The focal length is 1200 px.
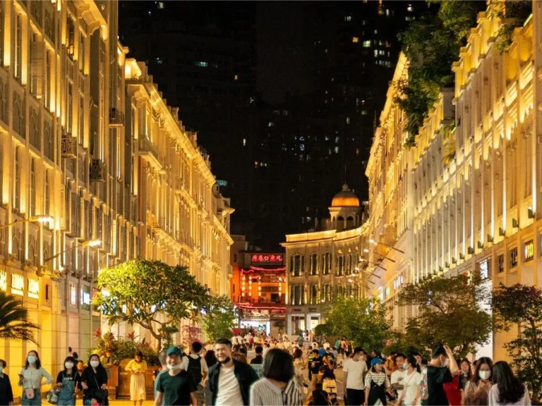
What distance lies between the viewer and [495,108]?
145ft

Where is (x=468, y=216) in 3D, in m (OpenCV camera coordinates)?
(8.46, 0.56, 51.33)

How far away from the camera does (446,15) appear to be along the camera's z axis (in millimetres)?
59173

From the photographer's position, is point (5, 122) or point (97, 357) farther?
point (5, 122)

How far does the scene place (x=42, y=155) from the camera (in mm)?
47316

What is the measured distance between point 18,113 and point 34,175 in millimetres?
3635

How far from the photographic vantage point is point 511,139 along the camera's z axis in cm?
4105

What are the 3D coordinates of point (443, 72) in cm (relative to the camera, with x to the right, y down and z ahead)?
(922, -699, 6398)

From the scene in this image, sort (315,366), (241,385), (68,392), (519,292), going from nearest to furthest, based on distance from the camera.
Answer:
(241,385), (68,392), (519,292), (315,366)

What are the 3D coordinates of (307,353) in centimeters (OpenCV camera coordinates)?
(216, 895, 7129)

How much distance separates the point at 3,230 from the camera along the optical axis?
40942 millimetres

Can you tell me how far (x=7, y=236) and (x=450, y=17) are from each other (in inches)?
1058

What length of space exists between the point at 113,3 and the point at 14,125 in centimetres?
2525

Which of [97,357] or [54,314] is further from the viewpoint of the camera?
[54,314]

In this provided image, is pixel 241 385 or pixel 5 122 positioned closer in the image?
pixel 241 385

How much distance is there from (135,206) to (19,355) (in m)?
31.0

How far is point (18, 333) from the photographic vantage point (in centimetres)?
3080

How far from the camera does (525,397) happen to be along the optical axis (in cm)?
1338

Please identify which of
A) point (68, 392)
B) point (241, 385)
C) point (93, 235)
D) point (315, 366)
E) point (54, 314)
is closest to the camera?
point (241, 385)

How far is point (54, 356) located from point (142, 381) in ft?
47.1

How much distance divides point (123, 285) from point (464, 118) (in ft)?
55.1

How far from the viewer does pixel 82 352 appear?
56.8 meters

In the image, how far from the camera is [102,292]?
201 feet
